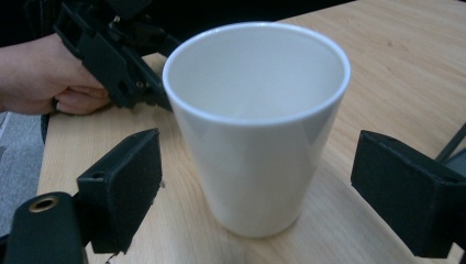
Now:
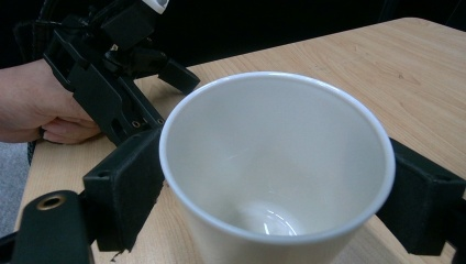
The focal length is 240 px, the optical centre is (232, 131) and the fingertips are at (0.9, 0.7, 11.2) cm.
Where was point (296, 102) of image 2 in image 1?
[278, 52]
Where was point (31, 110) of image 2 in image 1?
[45, 79]
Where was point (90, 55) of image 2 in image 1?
[96, 25]
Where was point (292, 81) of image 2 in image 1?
[276, 30]
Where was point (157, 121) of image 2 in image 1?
[159, 84]
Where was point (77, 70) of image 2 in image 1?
[85, 39]
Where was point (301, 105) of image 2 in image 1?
[282, 53]
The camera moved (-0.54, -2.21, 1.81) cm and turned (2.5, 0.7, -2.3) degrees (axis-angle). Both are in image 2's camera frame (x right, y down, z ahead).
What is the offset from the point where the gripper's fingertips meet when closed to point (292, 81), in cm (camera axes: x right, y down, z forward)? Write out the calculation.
In image 1: (276, 30)
Lens distortion: small
Corrected for the turn = (276, 30) rotated by (-2.5, -0.7, 2.3) degrees = (276, 44)
Parallax in y = 44 - 81 = -37 px
Pixels from centre = 44 - 131 = -87 px
Depth = (focal length * move down - pixels from centre * move ahead) / parallax = (240 * (-2.21) - (-87) * 1.81) / (-37) = (-530.4 - (-157.47)) / (-37) = -372.93 / (-37) = 10.1 cm
Right of the camera = (x - centre x) * depth / focal length = (292 - 232) * 10.1 / 240 = 2.5 cm
Down from the camera = (y - centre y) * depth / focal length = (81 - 131) * 10.1 / 240 = -2.1 cm
Offset = (right, down, depth) - fingertips = (2.5, -2.1, 10.1) - (0.9, 0.7, 11.2) = (1.6, -2.8, -1.1) cm
Would closing now pinch that exact spot? no
